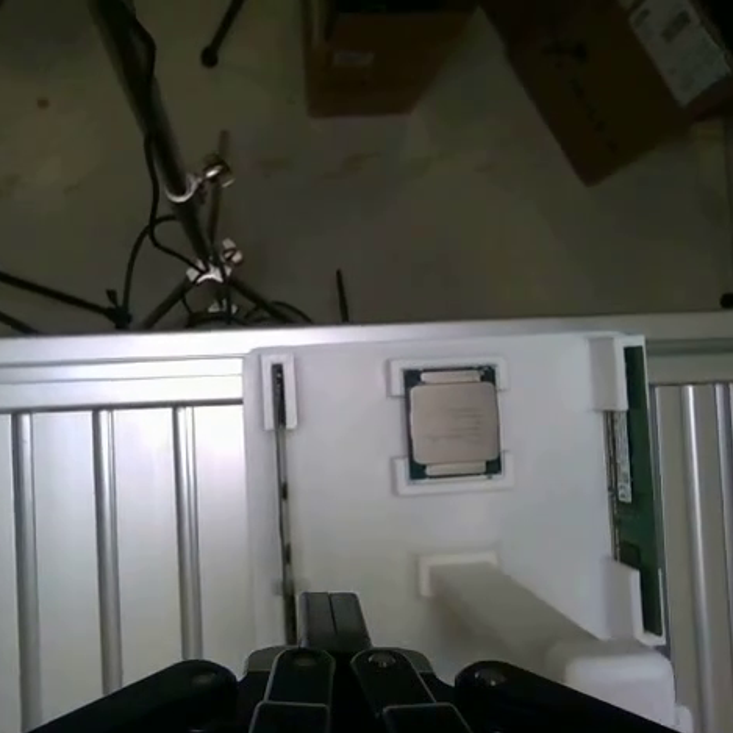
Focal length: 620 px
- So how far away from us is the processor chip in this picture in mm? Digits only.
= 291
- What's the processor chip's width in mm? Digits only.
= 44
